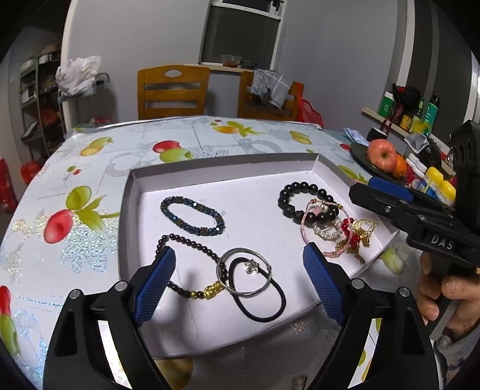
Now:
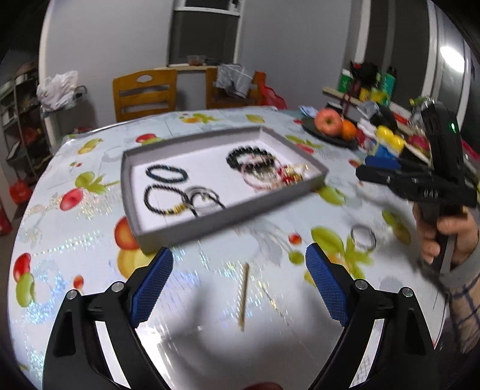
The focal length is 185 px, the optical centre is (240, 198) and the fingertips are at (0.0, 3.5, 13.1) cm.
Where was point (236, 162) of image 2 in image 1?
[291, 207]
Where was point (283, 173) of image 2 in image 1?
[350, 231]
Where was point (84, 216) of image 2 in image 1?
[69, 261]
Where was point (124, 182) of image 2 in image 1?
[126, 219]
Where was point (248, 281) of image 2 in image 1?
out of view
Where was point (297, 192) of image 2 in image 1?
[364, 260]
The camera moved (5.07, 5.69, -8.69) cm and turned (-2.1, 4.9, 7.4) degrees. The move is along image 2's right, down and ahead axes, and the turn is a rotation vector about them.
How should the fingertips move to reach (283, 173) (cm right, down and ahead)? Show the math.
In image 1: (350, 231)
Lens distortion: too large to triangulate
Depth by eye ~ 30.4 cm
Right of the camera ~ 7.3 cm
Down from the camera ~ -4.2 cm
From the fingertips = (right, down, depth) - fingertips = (7.3, -4.2, 30.4) - (0.0, 3.5, 13.1) = (7.3, -7.7, 17.3) cm
Between the fingers? no
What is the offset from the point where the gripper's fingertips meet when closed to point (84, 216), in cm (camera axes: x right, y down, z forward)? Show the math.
In image 1: (69, 261)
Lens distortion: too large to triangulate
Depth by eye ~ 19.1 cm
Right of the camera ~ -22.1 cm
Down from the camera ~ 2.5 cm
From the fingertips = (right, down, depth) - fingertips = (-22.1, 2.5, 19.1) - (0.0, 3.5, 13.1) = (-22.1, -1.0, 6.0) cm
Between the fingers? no
